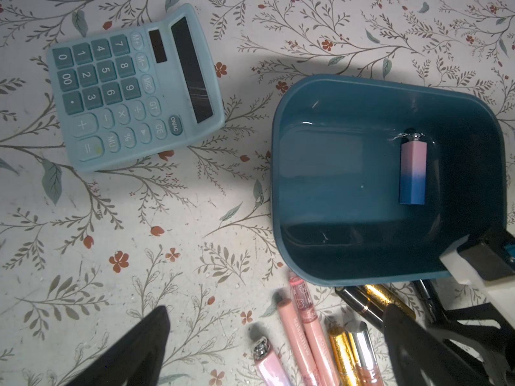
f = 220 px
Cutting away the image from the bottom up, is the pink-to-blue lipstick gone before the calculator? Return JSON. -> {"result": "yes"}
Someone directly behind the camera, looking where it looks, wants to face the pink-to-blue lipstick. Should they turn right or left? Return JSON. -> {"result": "right"}
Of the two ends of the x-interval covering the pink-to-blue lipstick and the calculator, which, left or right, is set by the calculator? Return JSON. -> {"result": "left"}
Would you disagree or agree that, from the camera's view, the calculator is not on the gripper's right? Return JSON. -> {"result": "agree"}
